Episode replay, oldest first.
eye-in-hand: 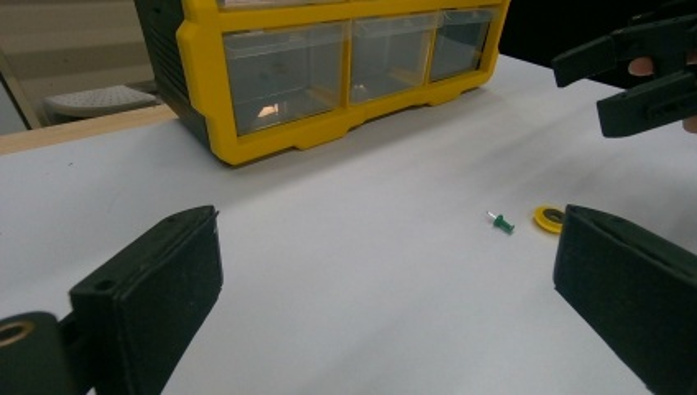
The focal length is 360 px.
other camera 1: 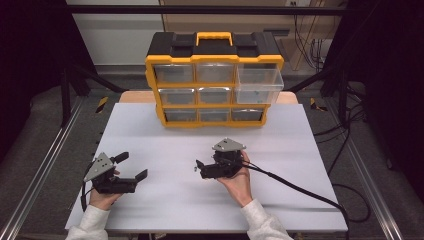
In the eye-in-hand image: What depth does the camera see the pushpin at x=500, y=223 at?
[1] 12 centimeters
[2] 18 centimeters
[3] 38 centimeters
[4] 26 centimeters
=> 4
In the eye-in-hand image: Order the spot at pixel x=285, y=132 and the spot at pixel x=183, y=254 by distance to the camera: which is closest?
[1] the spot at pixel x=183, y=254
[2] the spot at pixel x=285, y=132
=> 1
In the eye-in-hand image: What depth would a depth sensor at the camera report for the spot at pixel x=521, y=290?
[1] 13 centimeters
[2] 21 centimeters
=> 2
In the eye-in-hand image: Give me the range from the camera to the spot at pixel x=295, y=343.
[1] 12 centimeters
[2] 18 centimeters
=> 2
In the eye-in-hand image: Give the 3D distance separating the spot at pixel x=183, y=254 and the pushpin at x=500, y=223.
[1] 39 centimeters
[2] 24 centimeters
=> 2
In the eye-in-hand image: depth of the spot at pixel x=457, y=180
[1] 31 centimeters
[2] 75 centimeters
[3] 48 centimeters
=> 1
